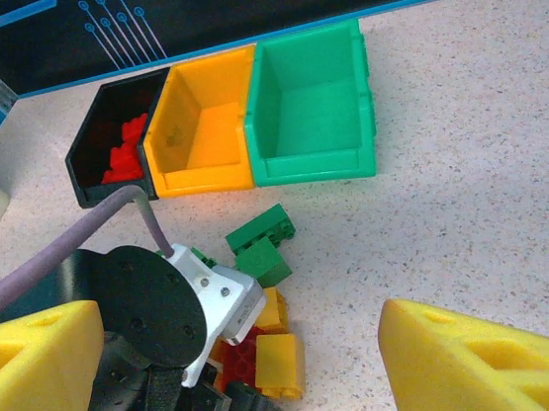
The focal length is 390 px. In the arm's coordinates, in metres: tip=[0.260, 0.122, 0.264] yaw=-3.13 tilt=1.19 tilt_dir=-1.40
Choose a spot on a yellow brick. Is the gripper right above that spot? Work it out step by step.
Yellow brick: at (281, 365)
Where the gripper would land: below the picture
Offset right in the picture: about -0.054 m
Offset up in the picture: about 0.047 m
Picture right, in the arm's axes = (cos(yaw), sin(yaw)) = (cos(-3.13), sin(-3.13)) = (-1.000, -0.012)
Picture up, in the arm's axes = (-sin(yaw), cos(yaw)) = (0.012, -1.000)
Move = offset right * picture right + offset up * picture up = -0.054 * (-1.000, -0.012) + 0.047 * (0.012, -1.000) = (0.055, -0.046) m
New position = tip + move = (0.260, 0.122) + (0.055, -0.046) = (0.315, 0.076) m
Length of the move = sqrt(0.055^2 + (-0.046)^2) = 0.072 m
Lined up (within 0.02 m)? 0.072 >= 0.02, so no
